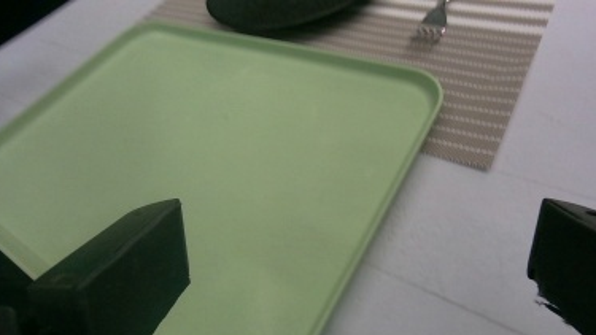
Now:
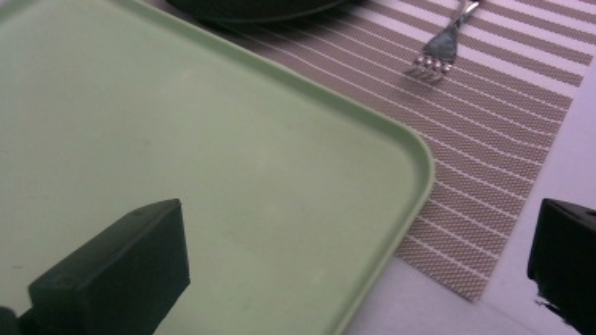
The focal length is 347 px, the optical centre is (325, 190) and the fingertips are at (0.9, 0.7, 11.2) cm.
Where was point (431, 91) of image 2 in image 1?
[432, 49]
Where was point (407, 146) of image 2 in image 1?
[421, 84]
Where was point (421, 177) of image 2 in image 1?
[433, 101]
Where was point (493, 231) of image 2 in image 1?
[493, 125]
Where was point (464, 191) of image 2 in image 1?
[467, 105]
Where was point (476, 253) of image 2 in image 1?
[482, 140]
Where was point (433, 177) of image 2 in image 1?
[441, 100]
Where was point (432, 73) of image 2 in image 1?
[431, 36]
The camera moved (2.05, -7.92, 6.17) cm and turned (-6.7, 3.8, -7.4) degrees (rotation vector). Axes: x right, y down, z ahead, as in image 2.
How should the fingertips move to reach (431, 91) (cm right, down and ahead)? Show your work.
In image 1: (432, 49)
Lens distortion: small
With the camera's turn undone = (432, 49) rotated by (6.7, -3.8, 7.4) degrees = (433, 17)
Shift in y = 17 - 91 = -74 px
Pixels from centre = 17 - 190 = -173 px
Depth = (focal length * move down - pixels from centre * move ahead) / shift = (347 * (-7.92) - (-173) * 6.17) / (-74) = (-2748.24 - (-1067.41)) / (-74) = -1680.83 / (-74) = 22.7 cm
Right of the camera = (x - centre x) * depth / focal length = (431 - 325) * 22.7 / 347 = 6.9 cm
Down from the camera = (y - centre y) * depth / focal length = (91 - 190) * 22.7 / 347 = -6.5 cm
Offset = (right, down, depth) - fingertips = (6.9, -6.5, 22.7) - (0.9, 0.7, 11.2) = (6.0, -7.2, 11.5) cm
Between the fingers? no
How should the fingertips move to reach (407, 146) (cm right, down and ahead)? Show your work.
In image 1: (421, 84)
Lens distortion: small
With the camera's turn undone = (421, 84) rotated by (6.7, -3.8, 7.4) degrees = (416, 53)
Shift in y = 53 - 146 = -93 px
Pixels from centre = 53 - 190 = -137 px
Depth = (focal length * move down - pixels from centre * move ahead) / shift = (347 * (-7.92) - (-137) * 6.17) / (-93) = (-2748.24 - (-845.29)) / (-93) = -1902.95 / (-93) = 20.5 cm
Right of the camera = (x - centre x) * depth / focal length = (407 - 325) * 20.5 / 347 = 4.8 cm
Down from the camera = (y - centre y) * depth / focal length = (146 - 190) * 20.5 / 347 = -2.6 cm
Offset = (right, down, depth) - fingertips = (4.8, -2.6, 20.5) - (0.9, 0.7, 11.2) = (3.9, -3.3, 9.3) cm
Between the fingers? no
